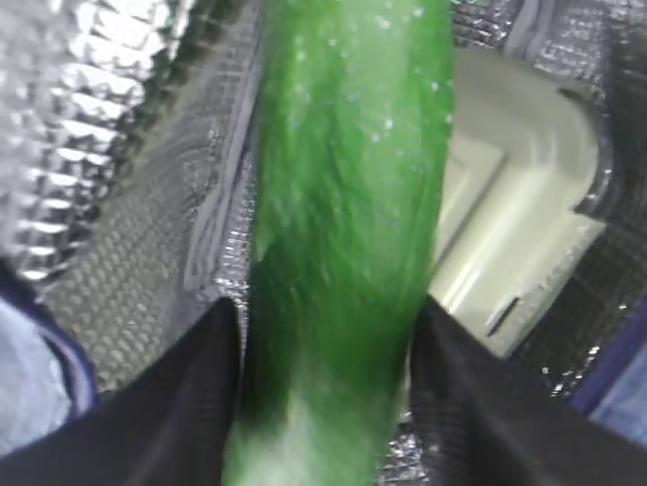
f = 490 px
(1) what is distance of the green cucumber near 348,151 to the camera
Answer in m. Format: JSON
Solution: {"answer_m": 0.080}
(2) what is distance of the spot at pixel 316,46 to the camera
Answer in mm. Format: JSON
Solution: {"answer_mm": 79}
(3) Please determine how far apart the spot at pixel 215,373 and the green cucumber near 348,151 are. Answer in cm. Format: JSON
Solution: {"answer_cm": 4.4}
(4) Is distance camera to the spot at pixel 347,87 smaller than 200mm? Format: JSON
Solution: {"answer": true}
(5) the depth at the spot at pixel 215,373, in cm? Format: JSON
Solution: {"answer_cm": 8.5}
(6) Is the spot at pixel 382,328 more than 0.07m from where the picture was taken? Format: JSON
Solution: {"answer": true}
